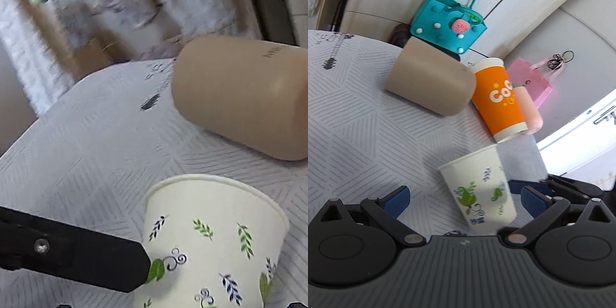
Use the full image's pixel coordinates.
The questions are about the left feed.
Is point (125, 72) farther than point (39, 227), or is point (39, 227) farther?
point (125, 72)

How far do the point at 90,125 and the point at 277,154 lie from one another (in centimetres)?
22.0

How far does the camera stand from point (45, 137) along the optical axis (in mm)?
432

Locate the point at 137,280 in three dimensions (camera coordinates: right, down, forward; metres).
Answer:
(-0.006, 0.044, 0.131)

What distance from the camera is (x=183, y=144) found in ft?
1.037

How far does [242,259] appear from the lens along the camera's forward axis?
0.141m

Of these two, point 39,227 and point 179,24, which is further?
point 179,24

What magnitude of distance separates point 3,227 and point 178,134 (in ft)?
0.756

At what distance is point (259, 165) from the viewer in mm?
264

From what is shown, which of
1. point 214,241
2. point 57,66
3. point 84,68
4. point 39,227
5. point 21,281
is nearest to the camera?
point 39,227

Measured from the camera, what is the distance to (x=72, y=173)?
353 millimetres

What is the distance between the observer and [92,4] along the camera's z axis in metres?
1.277

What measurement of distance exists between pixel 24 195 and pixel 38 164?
0.146ft

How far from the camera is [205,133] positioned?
316 millimetres

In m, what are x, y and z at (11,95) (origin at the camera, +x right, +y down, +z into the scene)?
(-0.554, -0.243, 1.464)

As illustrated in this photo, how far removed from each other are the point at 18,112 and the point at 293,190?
1.419 metres

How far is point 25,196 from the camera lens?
1.168 ft
